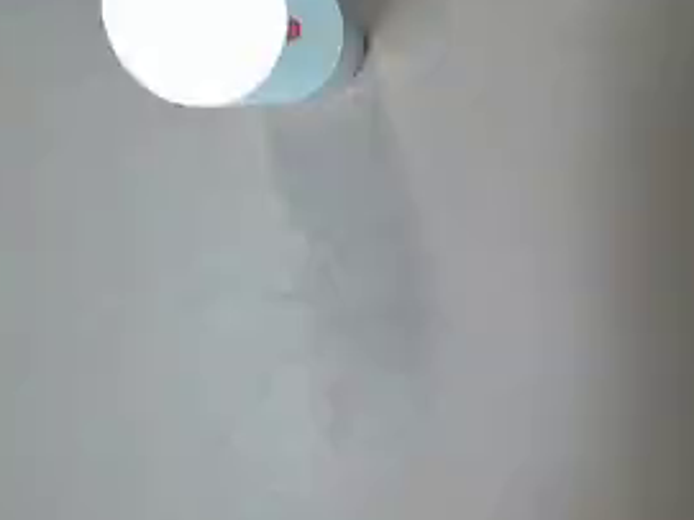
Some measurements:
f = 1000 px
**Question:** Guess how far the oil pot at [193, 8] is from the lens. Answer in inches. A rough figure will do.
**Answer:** The oil pot at [193, 8] sits about 13 inches away.

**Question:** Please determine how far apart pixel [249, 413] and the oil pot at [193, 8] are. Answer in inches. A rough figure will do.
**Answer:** About 10 inches.

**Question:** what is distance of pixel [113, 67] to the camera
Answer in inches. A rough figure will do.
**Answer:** I'd estimate 21 inches.

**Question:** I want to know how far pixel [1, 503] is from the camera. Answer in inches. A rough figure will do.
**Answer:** Maybe 23 inches.

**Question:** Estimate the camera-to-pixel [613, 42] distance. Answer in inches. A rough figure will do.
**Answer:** Pixel [613, 42] sits about 19 inches away.

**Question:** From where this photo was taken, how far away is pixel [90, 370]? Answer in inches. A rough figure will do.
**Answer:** That's 22 inches.

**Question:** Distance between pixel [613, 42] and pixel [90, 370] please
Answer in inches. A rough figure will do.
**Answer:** Around 13 inches.

